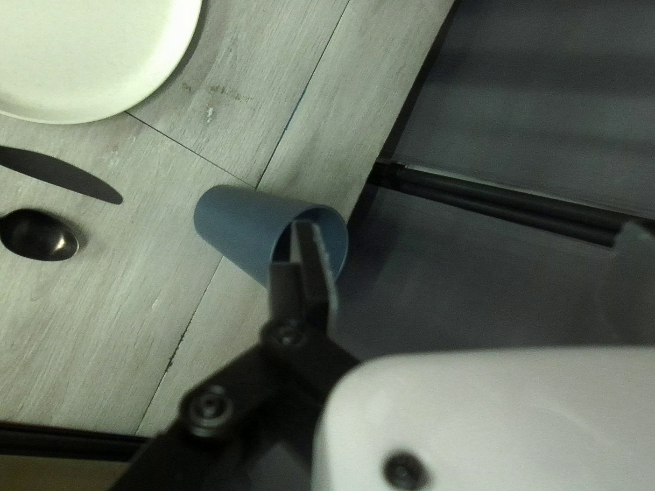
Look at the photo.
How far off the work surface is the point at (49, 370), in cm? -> Roughly 0.0 centimeters.
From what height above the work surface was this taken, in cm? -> Roughly 44.8 centimeters.
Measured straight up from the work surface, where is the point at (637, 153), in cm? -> Roughly 25.2 centimeters.
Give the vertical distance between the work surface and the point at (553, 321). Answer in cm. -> Roughly 24.8 centimeters.
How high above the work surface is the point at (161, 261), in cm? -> Roughly 0.0 centimeters.
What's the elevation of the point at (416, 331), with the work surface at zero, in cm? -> Roughly 11.9 centimeters.
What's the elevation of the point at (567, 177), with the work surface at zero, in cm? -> Roughly 19.7 centimeters.
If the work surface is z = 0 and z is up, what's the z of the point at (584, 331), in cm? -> Roughly 27.8 centimeters.
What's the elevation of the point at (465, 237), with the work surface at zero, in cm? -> Roughly 11.4 centimeters.
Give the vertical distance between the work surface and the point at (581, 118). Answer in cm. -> Roughly 18.7 centimeters.
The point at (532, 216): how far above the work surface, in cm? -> Roughly 17.9 centimeters.
